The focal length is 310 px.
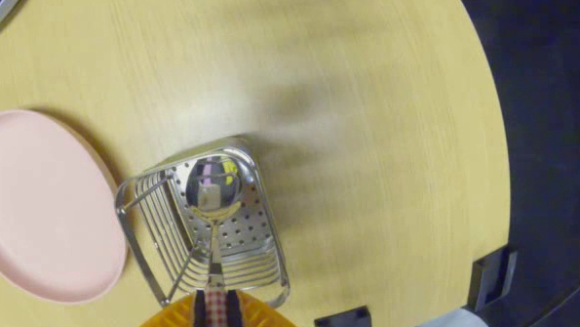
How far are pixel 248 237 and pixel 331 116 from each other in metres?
0.13

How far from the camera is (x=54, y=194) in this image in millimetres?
221

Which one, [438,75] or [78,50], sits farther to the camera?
[438,75]

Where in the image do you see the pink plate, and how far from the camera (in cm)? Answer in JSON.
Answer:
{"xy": [35, 204], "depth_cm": 21.9}

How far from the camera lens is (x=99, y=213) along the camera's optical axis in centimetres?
22.8

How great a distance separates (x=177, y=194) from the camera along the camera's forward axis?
233 millimetres

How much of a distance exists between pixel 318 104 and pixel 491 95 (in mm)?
194

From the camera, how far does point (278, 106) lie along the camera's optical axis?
242 millimetres

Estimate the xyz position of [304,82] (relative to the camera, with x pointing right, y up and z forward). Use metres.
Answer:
(0.013, 0.073, 0.242)

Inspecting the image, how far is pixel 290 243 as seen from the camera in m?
0.26

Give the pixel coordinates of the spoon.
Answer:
(214, 188)

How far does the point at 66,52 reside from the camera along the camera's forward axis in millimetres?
209

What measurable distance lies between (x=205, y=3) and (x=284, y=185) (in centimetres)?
18.5

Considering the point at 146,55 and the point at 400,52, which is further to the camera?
the point at 400,52

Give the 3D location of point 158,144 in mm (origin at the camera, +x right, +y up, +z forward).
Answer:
(-104, 17, 235)

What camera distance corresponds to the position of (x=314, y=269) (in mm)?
271

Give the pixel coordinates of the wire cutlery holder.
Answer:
(245, 247)

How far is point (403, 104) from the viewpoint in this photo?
25.5 centimetres

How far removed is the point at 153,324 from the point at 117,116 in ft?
0.64
